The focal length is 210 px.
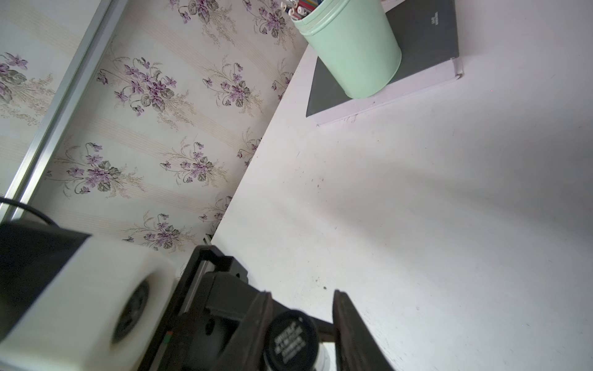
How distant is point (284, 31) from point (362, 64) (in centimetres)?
44.2

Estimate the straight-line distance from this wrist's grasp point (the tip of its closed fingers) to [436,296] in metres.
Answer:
0.232

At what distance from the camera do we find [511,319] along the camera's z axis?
20.2 centimetres

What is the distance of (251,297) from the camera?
12.3cm

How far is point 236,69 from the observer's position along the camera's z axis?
586 mm

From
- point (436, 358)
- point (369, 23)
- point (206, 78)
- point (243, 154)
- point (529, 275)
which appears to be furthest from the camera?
point (243, 154)

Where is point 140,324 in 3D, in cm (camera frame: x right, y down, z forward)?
(-5.7, 4.7, 7.5)

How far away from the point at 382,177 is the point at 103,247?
1.110ft

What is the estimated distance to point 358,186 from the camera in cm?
36.0

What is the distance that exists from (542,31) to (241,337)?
443 mm

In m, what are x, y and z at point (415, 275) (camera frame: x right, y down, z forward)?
(0.149, 0.108, 0.266)

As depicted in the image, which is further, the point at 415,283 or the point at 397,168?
the point at 397,168

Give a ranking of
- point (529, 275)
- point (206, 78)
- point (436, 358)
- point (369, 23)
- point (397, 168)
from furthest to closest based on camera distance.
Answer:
point (206, 78) > point (397, 168) > point (369, 23) > point (436, 358) > point (529, 275)

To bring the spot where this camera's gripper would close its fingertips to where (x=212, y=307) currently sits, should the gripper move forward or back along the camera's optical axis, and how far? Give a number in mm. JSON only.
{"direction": "forward", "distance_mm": 23}

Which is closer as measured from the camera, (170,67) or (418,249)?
(418,249)

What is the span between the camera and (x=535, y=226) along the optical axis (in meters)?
0.212

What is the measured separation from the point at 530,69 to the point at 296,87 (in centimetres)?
47.1

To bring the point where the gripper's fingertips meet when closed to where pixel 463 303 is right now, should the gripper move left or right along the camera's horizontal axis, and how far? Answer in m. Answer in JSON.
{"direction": "right", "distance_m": 0.181}

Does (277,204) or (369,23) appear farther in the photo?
(277,204)

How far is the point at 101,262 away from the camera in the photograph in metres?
0.061

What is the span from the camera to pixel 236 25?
0.554 metres

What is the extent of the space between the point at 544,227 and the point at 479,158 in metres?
0.091

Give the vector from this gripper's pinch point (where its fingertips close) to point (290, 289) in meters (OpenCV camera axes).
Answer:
(-0.016, 0.130, 0.289)

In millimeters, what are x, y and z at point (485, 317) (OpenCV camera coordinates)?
(192, 128, 214)

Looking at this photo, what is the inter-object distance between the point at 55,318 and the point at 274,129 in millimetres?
582

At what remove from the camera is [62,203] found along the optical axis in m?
0.465

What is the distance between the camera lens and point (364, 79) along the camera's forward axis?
329mm
